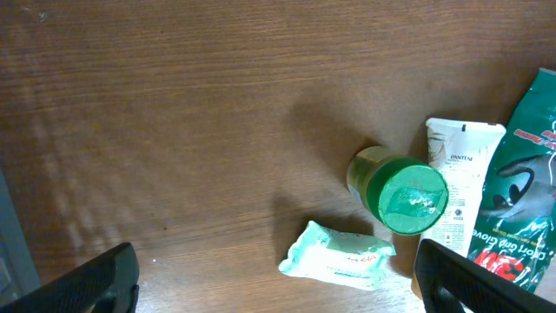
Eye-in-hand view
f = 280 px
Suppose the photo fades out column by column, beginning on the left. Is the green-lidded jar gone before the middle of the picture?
no
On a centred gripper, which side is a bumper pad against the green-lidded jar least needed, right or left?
left
